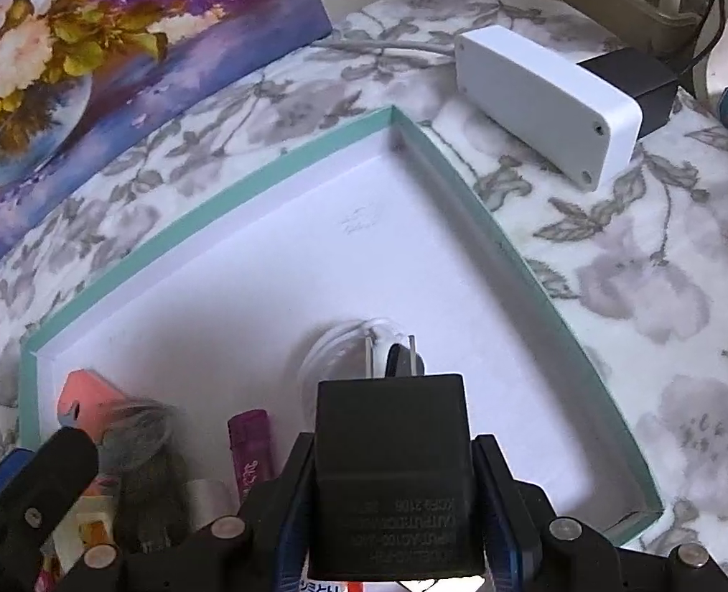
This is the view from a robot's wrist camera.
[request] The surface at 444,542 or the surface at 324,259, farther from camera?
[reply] The surface at 324,259
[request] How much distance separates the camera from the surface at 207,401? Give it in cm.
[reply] 21.1 centimetres
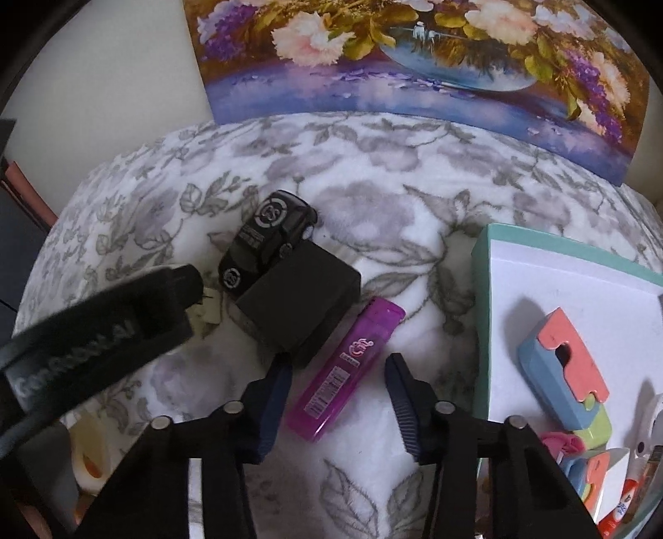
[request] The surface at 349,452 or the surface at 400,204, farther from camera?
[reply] The surface at 400,204
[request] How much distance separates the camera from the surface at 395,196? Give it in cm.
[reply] 15.8 centimetres
